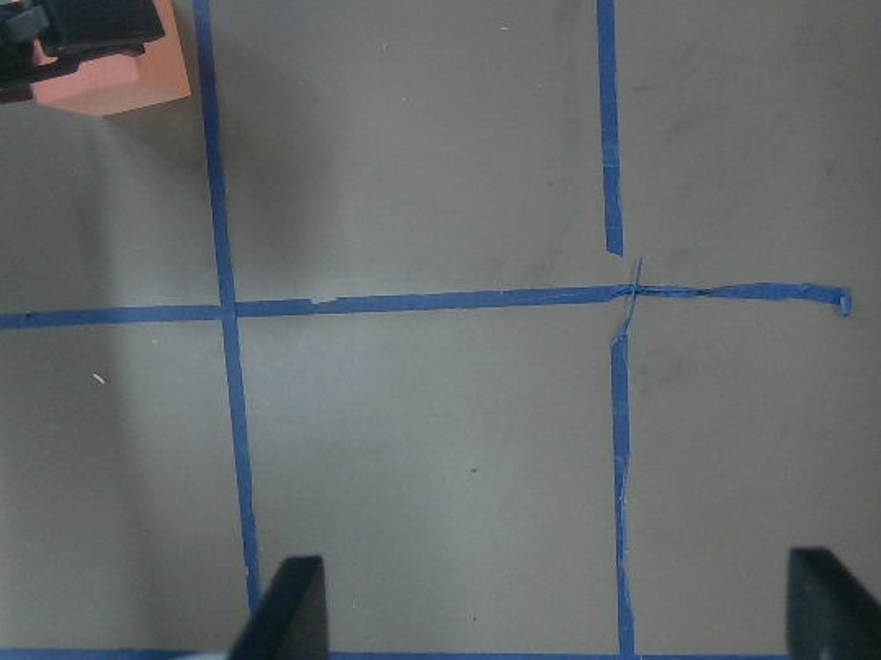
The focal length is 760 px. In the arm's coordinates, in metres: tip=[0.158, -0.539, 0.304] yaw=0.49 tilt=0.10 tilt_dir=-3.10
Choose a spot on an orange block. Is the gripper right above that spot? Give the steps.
Orange block: at (120, 82)
Spot straight below the gripper: (564, 360)
Gap right in the picture ~ -0.232 m
Gap up in the picture ~ 0.161 m
Picture right, in the arm's axes = (cos(yaw), sin(yaw)) = (cos(0.49), sin(0.49)) = (0.882, 0.471)
Picture up, in the arm's axes = (-sin(yaw), cos(yaw)) = (-0.471, 0.882)
Move = gap right * picture right + gap up * picture up = -0.232 * (0.882, 0.471) + 0.161 * (-0.471, 0.882) = (-0.280, 0.033) m
Goal = tip + move = (0.158, -0.539) + (-0.280, 0.033) = (-0.122, -0.506) m
Length of the move = sqrt((-0.280)**2 + 0.033**2) = 0.282 m
Lined up (within 0.02 m)? 0.282 >= 0.02, so no
